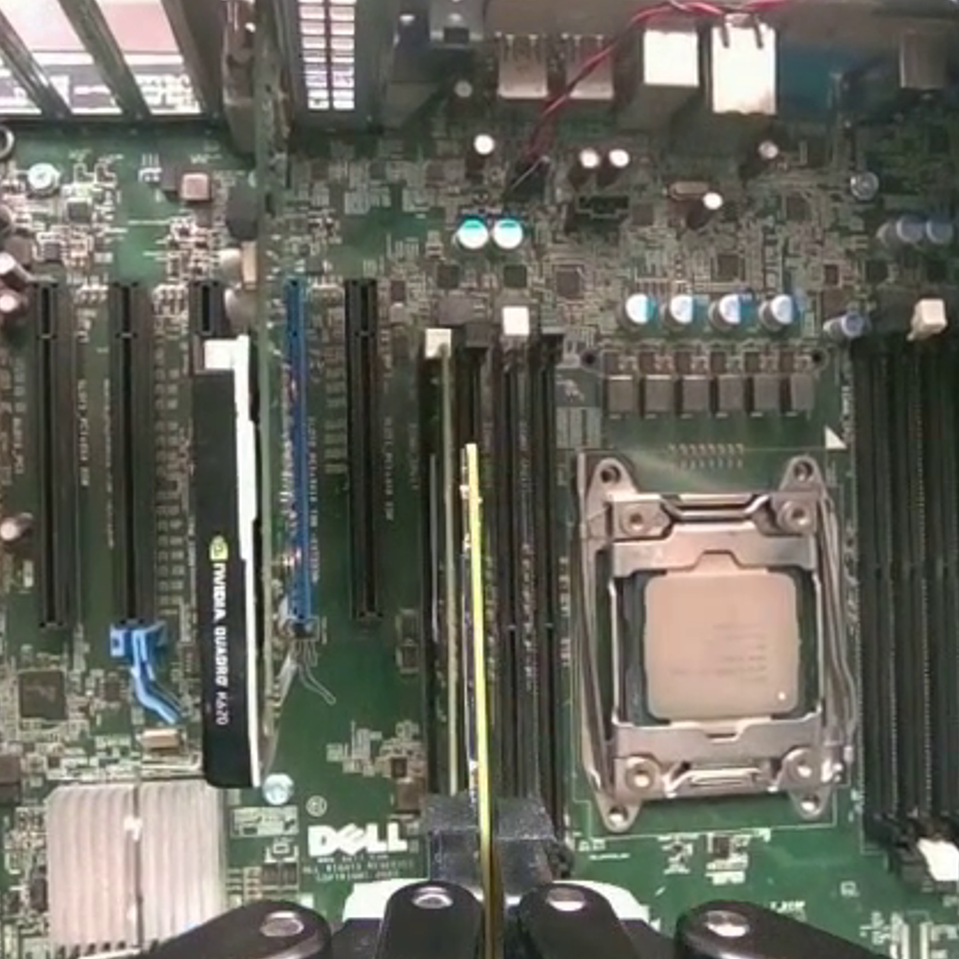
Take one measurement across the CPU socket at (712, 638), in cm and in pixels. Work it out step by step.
Physical size ≈ 8.3 cm
Edges: (704, 495), (722, 796)
Apparent size = √((722 − 704)² + (796 − 495)²) = 302 px
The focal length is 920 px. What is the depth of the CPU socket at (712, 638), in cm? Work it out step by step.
Distance from the camera = focal length × physical size / apparent size = 920 × 8.3 / 302 = 25.3 cm
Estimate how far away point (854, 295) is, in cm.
26.0
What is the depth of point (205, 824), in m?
0.23
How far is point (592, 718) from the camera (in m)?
0.25
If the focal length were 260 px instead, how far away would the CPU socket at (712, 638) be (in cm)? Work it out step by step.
Distance from the camera = focal length × physical size / apparent size = 260 × 8.3 / 302 = 7.1 cm
